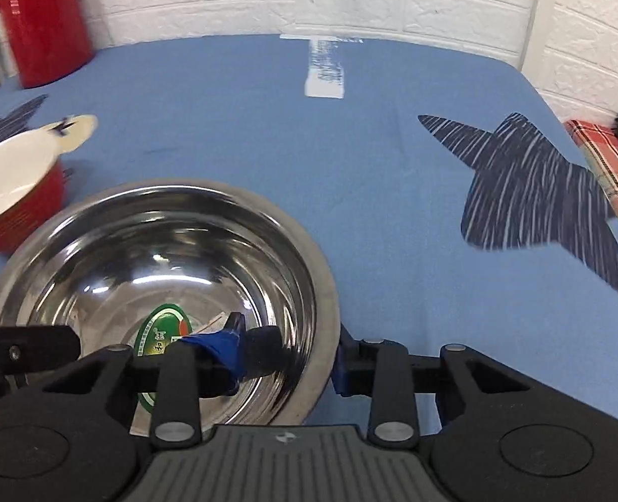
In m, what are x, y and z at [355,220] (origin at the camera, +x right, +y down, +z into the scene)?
(0.031, -0.020, 0.244)

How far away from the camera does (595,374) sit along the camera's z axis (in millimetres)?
168

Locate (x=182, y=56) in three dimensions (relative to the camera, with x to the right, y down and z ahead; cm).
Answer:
(-17.0, -26.4, 44.0)

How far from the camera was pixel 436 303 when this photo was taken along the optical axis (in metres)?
0.20

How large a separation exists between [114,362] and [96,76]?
50.7 centimetres

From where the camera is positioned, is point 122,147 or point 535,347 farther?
point 122,147

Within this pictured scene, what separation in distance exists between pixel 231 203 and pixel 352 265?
0.303 ft

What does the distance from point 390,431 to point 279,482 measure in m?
0.02

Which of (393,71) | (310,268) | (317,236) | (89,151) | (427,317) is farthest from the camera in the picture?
(393,71)

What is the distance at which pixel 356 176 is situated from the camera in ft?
0.89

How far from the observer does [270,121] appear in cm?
32.2

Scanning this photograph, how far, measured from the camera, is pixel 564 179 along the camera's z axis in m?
0.28

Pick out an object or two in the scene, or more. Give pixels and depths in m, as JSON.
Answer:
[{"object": "tall glossy red jug", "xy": [37, 0], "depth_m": 0.344}, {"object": "shiny steel bowl", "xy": [160, 256], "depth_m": 0.167}, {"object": "bench", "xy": [388, 256], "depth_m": 0.225}, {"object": "green sticker", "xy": [162, 326], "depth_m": 0.151}]

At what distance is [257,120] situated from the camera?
32.4 centimetres

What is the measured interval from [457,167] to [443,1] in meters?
0.32

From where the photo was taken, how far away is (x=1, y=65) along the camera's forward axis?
0.51 m

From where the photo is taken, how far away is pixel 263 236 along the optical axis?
15.3cm

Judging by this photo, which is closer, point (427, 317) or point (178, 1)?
point (427, 317)
